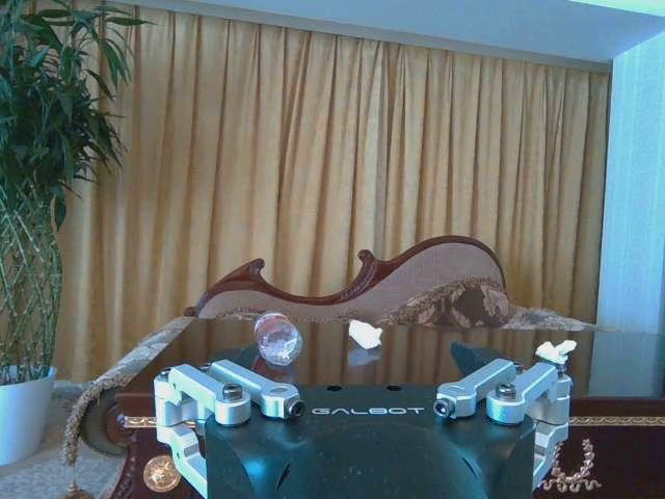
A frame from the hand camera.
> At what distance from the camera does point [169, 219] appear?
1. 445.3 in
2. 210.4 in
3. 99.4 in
3.
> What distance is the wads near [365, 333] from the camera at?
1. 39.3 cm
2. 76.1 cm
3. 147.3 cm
2.
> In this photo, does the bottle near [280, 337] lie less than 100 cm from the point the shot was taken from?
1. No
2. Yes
2.
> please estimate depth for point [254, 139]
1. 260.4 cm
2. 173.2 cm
1.
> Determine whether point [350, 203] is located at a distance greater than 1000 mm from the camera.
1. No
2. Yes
2.
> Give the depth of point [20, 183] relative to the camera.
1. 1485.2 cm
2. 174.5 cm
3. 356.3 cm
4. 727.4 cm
2.
